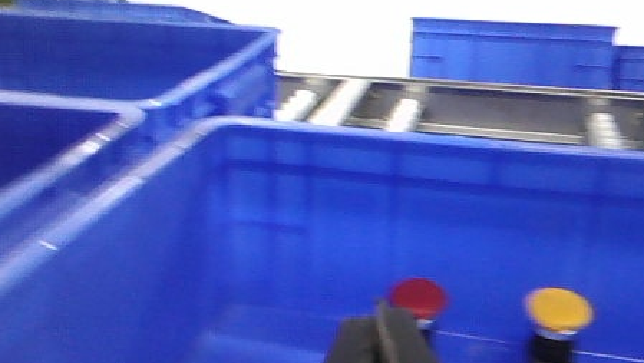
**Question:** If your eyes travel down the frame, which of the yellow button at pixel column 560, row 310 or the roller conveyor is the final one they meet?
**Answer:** The yellow button

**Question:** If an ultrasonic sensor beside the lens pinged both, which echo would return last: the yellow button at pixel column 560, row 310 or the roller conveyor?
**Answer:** The roller conveyor

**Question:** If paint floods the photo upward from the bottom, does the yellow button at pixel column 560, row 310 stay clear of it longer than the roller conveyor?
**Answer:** No

